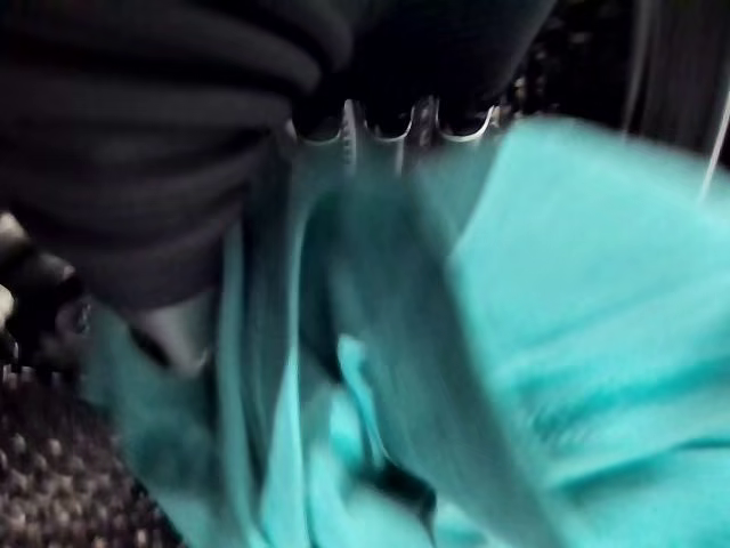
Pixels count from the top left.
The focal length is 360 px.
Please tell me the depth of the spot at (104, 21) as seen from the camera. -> 39 millimetres
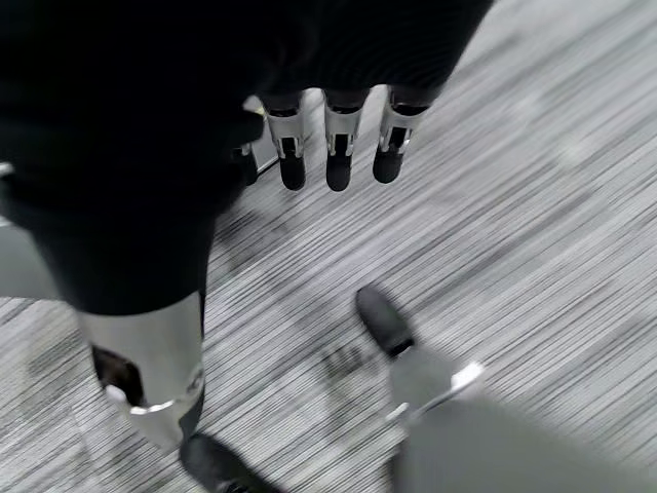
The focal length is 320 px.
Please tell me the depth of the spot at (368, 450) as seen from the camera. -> 462 millimetres
